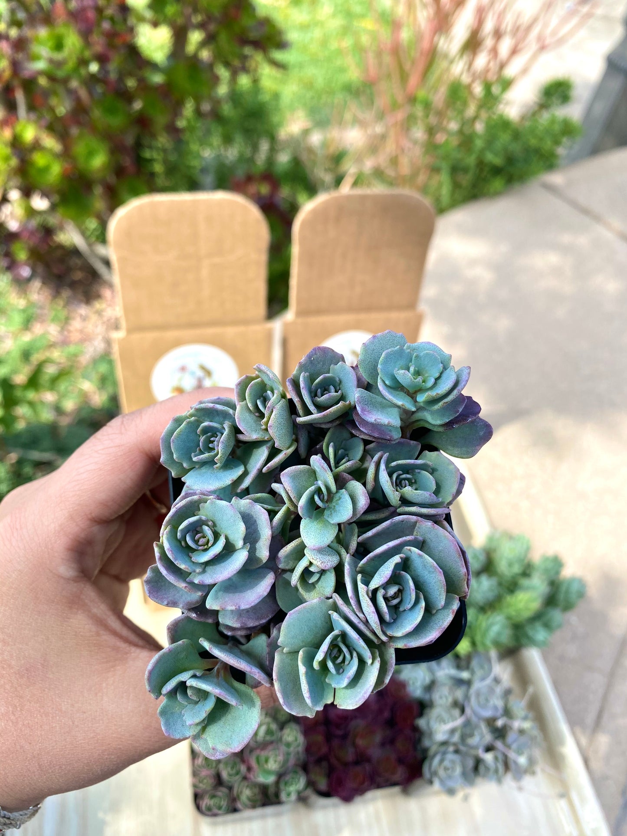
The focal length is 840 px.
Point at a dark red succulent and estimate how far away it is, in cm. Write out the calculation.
Position in the image: (364, 745)
Opposite edges: (308, 777), (418, 712)
Span in the image = sqrt((418 - 308)^2 + (777 - 712)^2) = 128 px
True span ≈ 5.3 cm
Depth = focal length * true span / span in the image = 840 * 5.3 / 128 = 34.8 cm
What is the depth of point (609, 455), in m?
0.563
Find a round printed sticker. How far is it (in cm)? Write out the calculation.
Position in the image: (192, 369)
Opposite edges: (150, 378), (235, 362)
Span in the image = sqrt((235 - 150)^2 + (378 - 362)^2) = 86 px
True span ≈ 4.5 cm
Depth = focal length * true span / span in the image = 840 * 4.5 / 86 = 44.0 cm
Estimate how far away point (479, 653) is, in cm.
38.1
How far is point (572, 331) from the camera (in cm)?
65.3
